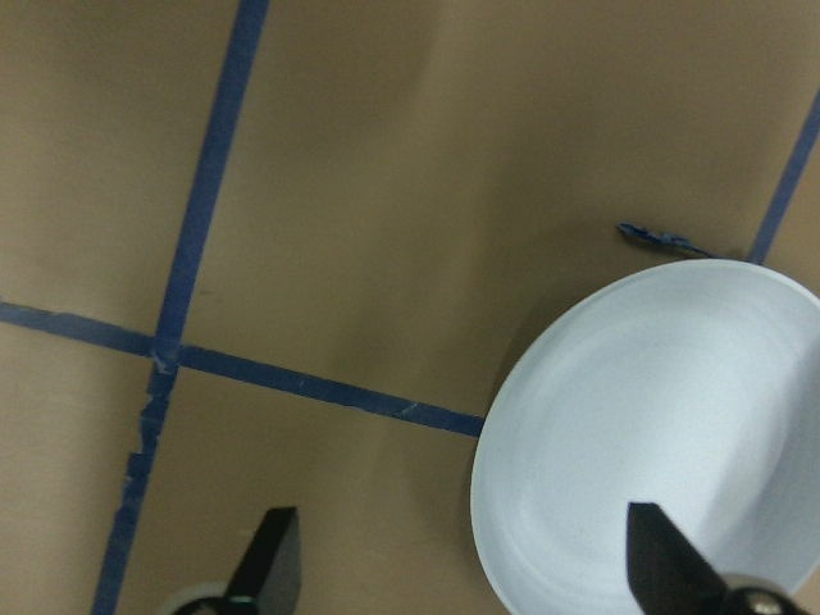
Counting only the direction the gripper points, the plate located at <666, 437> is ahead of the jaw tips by 144 millimeters.
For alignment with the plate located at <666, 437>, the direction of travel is right.
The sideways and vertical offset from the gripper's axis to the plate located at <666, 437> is 118 millimeters right and 24 millimeters down.
